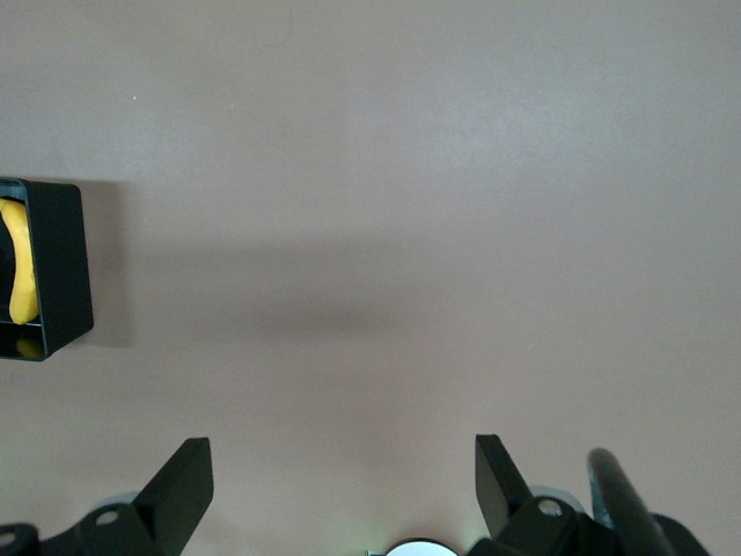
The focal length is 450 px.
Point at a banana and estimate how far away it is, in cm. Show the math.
Pixel: (24, 298)
Endpoints: (14, 201), (25, 323)
Span in the image = √((25 − 14)² + (323 − 201)²) = 122 px
Actual span ≈ 17.5 cm
Distance from the camera = focal length × actual span / span in the image = 450 × 17.5 / 122 = 64.5 cm
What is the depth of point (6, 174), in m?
0.646
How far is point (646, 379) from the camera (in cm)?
60.6
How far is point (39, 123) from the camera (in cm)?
62.5
